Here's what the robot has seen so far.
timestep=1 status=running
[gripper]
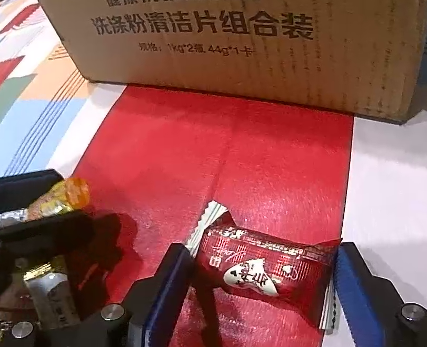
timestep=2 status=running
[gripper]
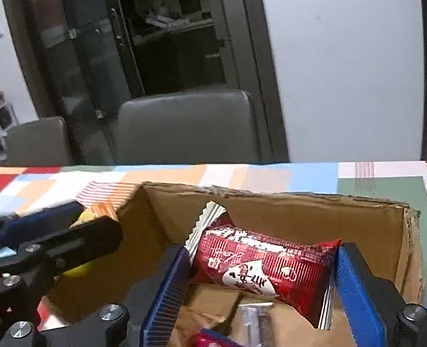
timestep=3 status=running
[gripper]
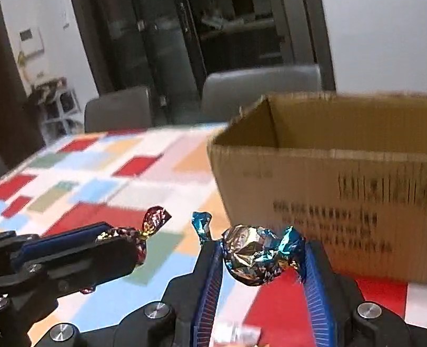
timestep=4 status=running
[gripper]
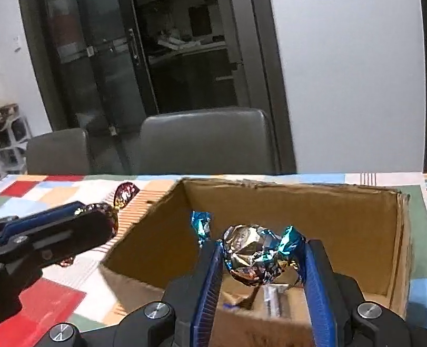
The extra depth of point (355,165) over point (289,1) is 24 cm.
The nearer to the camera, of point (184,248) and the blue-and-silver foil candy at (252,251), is the blue-and-silver foil candy at (252,251).
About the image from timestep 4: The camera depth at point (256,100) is 157 cm.
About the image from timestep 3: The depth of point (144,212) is 56 cm.
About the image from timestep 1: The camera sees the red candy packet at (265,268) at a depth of 11 cm.
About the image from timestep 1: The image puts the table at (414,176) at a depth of 13 cm.
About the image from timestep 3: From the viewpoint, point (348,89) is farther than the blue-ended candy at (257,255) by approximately 123 cm.
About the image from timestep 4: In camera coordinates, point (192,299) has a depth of 9 cm.
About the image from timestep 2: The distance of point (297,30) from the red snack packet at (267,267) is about 120 cm.
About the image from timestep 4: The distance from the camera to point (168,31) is 377 cm.
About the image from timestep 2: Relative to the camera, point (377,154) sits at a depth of 128 cm.
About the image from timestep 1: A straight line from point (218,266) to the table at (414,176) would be 10 cm long.
